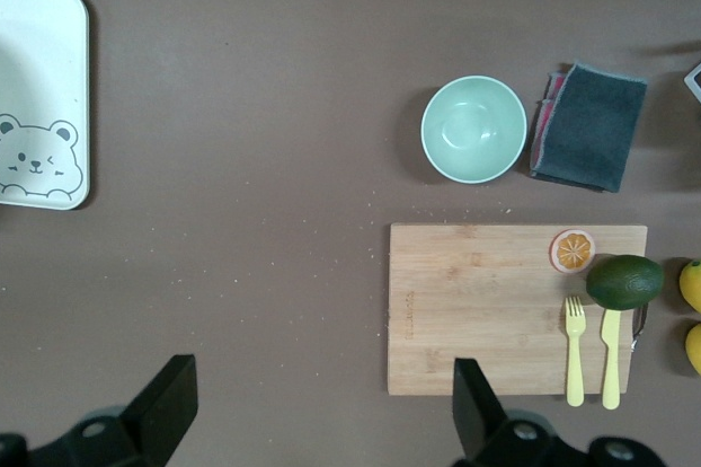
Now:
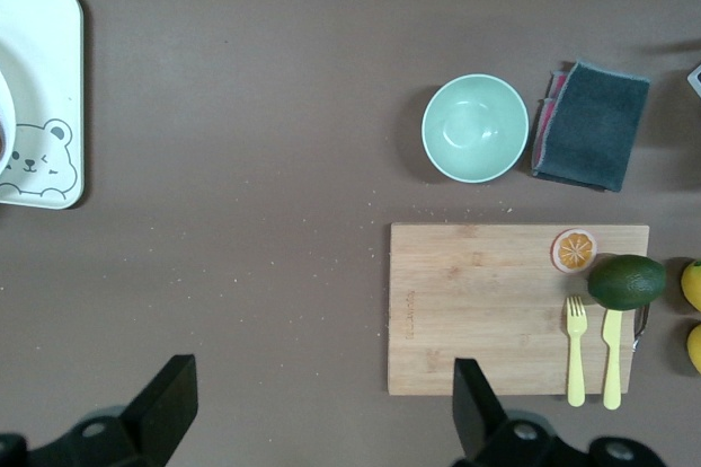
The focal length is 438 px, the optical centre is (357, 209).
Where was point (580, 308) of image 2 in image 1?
[579, 308]
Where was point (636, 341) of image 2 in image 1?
[634, 341]
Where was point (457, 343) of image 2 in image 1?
[456, 343]
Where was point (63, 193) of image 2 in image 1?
[69, 194]
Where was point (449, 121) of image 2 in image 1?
[448, 122]
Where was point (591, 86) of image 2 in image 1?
[589, 87]
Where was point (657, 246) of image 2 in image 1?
[655, 246]
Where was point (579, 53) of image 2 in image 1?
[577, 55]
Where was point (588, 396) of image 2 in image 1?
[587, 396]
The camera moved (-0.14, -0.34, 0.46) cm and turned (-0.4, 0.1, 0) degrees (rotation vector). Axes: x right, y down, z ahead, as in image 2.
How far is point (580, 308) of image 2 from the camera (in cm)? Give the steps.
Match in image 1: (579, 308)
Lens distortion: small
Corrected for the turn = (579, 308) rotated by (0.4, -0.1, 0) degrees = (578, 305)
Shift in y = 305 - 308 = -3 px, too small to triangulate
Depth ≈ 55.6 cm
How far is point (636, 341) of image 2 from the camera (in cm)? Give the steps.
Match in image 1: (634, 341)
Lens distortion: small
Corrected for the turn = (634, 341) rotated by (0.4, -0.1, 0) degrees = (632, 338)
Shift in x = 632 - 636 = -4 px, too small to triangulate
Depth ≈ 58.1 cm
